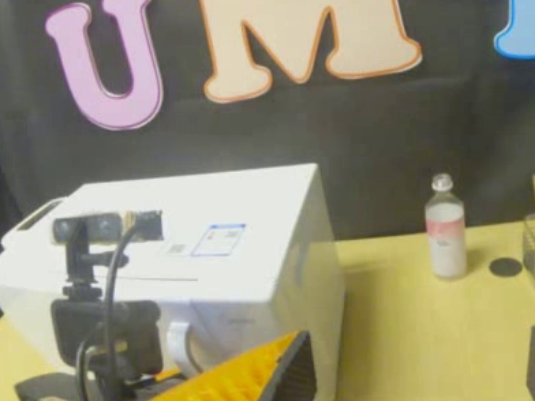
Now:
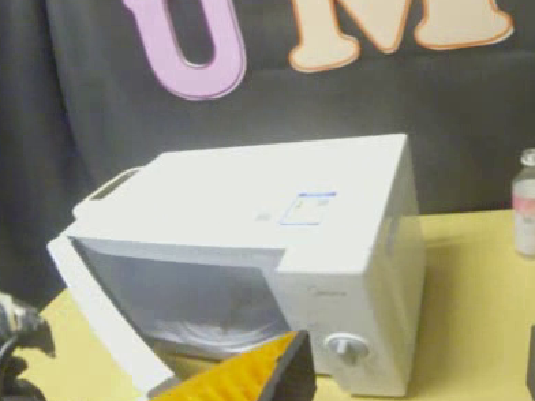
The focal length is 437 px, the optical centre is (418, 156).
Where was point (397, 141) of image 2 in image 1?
[308, 170]
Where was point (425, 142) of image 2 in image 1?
[335, 171]
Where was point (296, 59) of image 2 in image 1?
[211, 89]
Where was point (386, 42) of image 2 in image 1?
[298, 72]
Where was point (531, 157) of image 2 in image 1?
[441, 182]
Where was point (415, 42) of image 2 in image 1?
[326, 72]
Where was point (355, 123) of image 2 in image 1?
[267, 153]
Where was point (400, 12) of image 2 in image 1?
[311, 42]
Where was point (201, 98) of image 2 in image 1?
[120, 129]
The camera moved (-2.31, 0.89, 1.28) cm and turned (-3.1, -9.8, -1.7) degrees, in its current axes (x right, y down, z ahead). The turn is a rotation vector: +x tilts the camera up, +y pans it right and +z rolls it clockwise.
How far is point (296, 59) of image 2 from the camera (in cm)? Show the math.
Same point in image 1: (211, 89)
Lens distortion: too large to triangulate
Depth ≈ 70.2 cm
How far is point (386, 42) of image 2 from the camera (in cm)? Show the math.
Same point in image 1: (298, 72)
Lens distortion: too large to triangulate
Depth ≈ 66.9 cm
